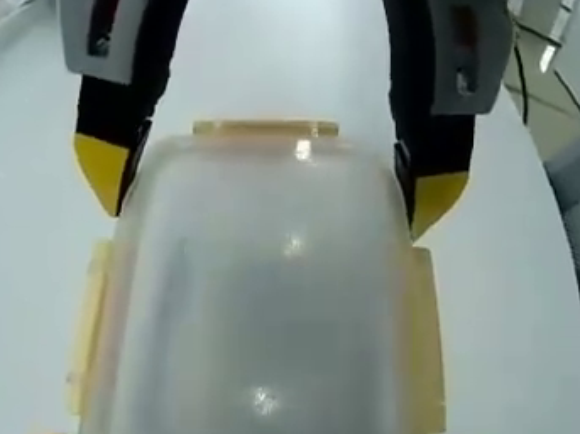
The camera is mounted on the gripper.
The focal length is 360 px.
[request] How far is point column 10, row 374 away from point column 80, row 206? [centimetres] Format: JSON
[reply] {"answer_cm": 12.0}
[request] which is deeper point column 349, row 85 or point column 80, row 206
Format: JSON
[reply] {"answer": "point column 349, row 85"}
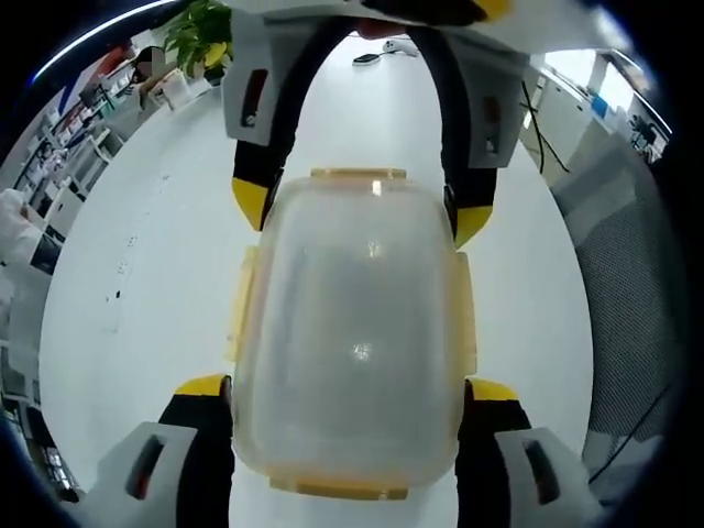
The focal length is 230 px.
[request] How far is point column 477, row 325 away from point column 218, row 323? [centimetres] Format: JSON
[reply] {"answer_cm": 22.0}
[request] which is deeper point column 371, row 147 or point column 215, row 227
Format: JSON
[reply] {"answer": "point column 371, row 147"}
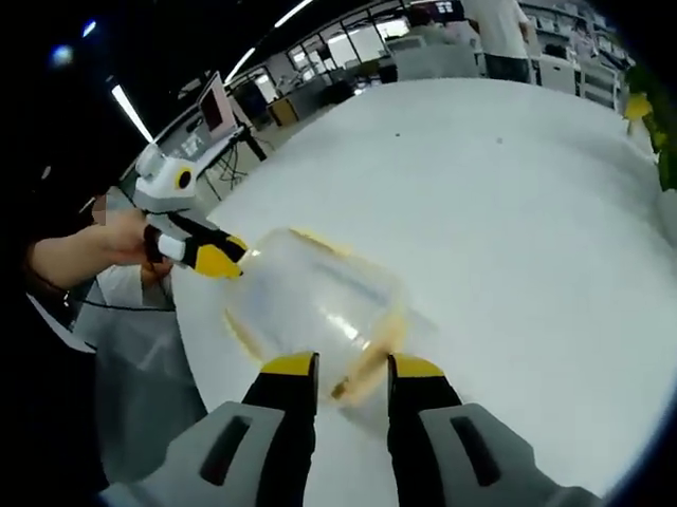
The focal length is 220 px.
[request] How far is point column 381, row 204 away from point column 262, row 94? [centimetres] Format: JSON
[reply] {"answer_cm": 593.6}
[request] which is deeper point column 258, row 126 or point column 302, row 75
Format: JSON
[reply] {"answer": "point column 258, row 126"}
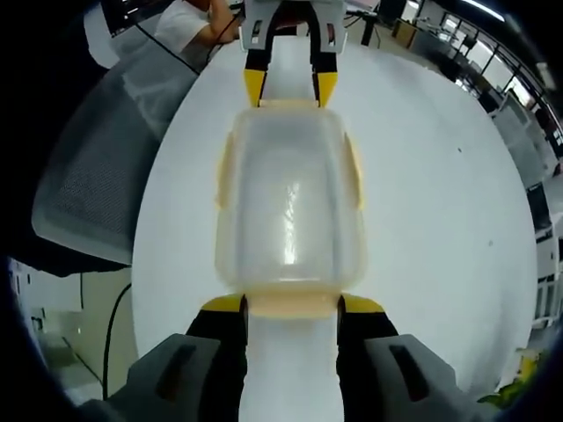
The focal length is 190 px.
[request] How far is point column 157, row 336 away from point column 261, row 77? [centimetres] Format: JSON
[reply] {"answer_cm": 31.8}
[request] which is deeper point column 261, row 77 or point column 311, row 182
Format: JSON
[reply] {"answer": "point column 311, row 182"}
